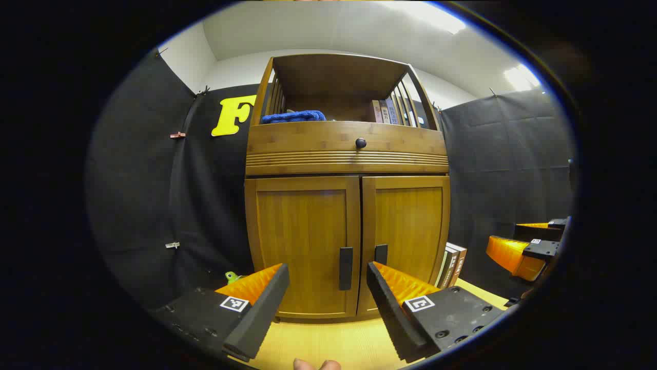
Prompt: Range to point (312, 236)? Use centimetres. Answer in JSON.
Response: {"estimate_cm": 37.4}

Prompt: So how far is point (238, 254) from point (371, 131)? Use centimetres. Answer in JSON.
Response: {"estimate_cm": 92.7}

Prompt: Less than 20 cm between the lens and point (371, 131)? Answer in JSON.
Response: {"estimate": false}

